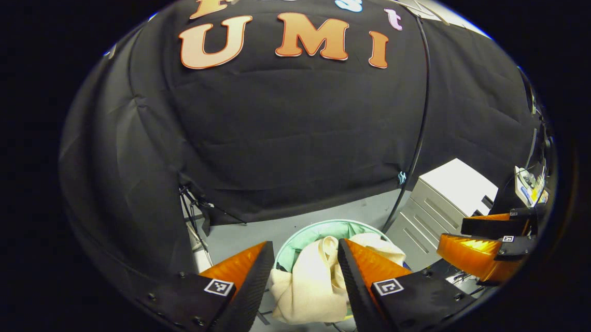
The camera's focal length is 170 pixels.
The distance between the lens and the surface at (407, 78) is 66.4 cm.
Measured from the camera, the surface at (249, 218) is 101.2 cm away.
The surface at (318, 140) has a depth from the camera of 79.7 cm.
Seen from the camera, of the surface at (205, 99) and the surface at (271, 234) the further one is the surface at (271, 234).
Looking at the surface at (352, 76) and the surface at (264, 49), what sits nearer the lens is the surface at (264, 49).
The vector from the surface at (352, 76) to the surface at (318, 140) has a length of 40.1 cm.
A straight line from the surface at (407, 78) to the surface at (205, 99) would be 104.8 cm long.
